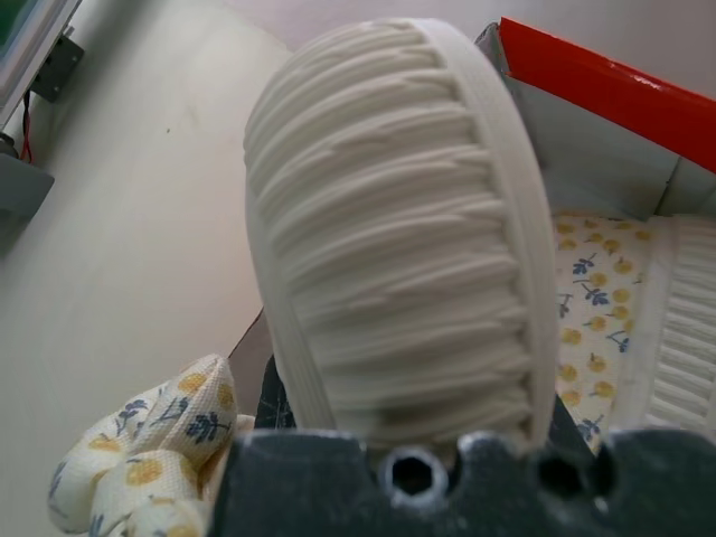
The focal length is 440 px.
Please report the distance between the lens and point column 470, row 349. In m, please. 0.070 m or so.
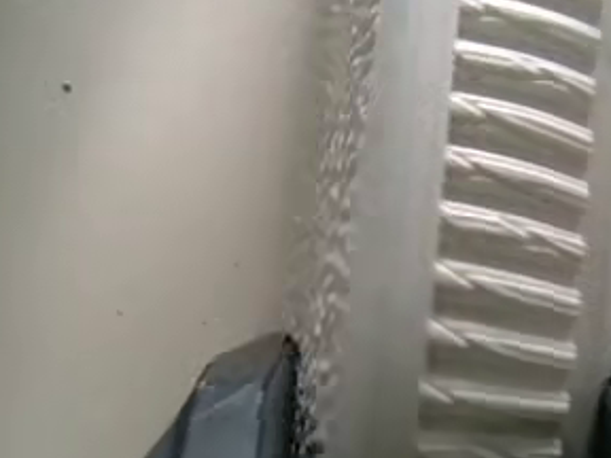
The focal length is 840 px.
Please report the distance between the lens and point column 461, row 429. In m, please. 0.067 m or so.
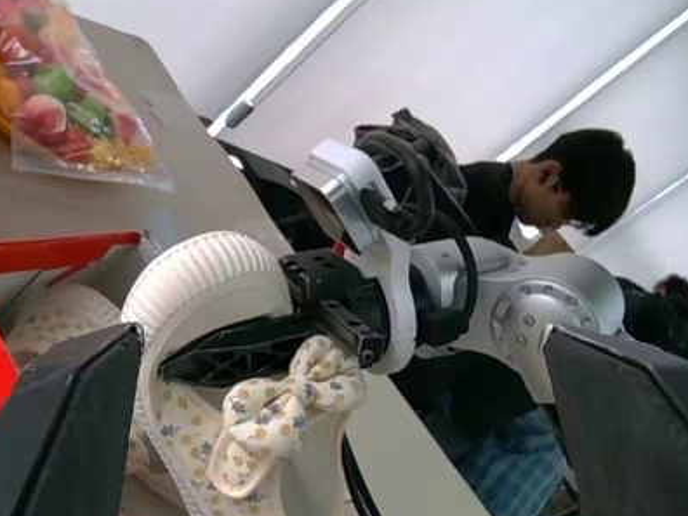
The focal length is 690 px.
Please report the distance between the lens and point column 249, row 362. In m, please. 0.287 m or so.
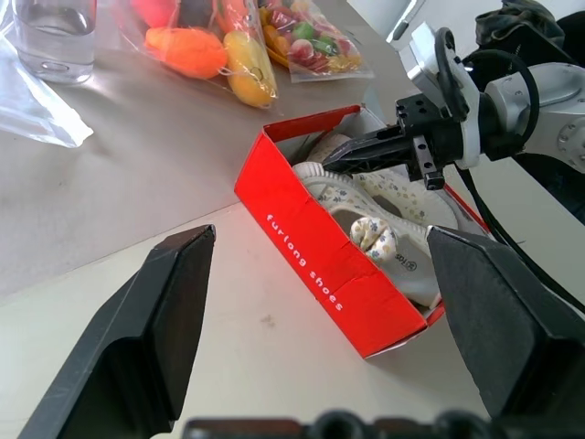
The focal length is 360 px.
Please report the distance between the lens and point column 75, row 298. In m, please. 0.232 m or so.
